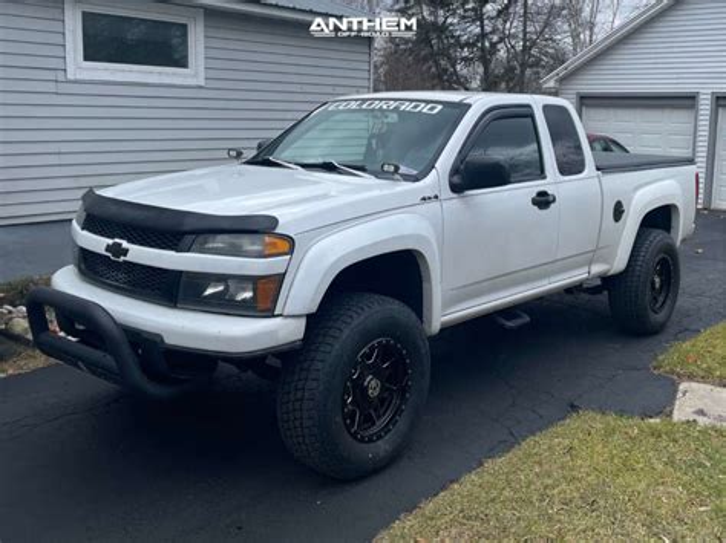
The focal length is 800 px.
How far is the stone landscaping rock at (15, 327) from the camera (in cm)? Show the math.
Edge pixels: (3, 327), (29, 327)
Actual span ≈ 20.3 cm
Apparent span = 29 − 3 = 26 px
Depth = focal length × actual span ÷ apparent span = 800 × 20.3 ÷ 26 = 624.6 cm
